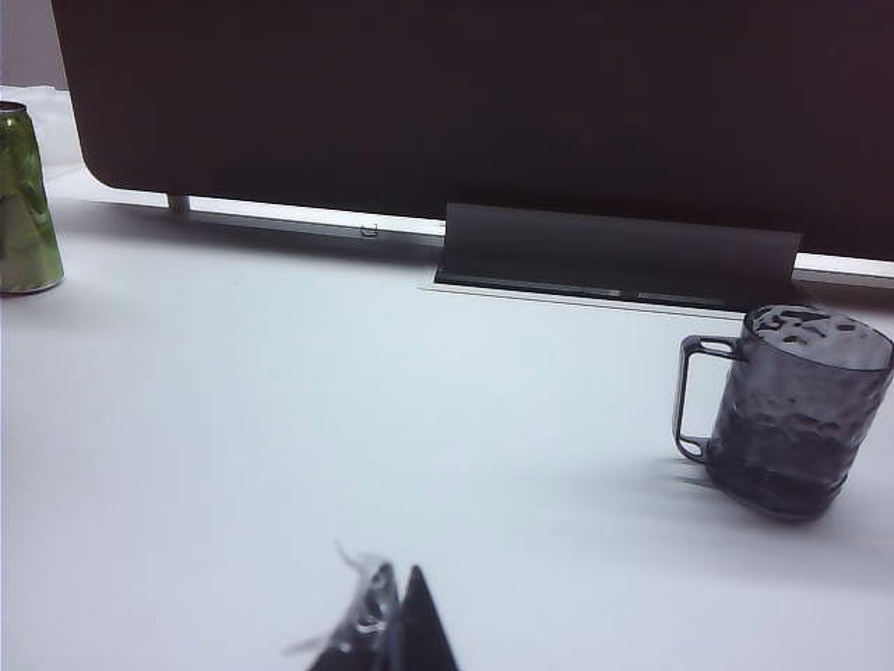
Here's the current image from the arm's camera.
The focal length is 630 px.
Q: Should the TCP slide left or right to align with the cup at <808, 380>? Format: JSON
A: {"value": "right"}
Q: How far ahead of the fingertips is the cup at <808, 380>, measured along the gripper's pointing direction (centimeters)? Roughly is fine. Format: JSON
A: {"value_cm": 21}
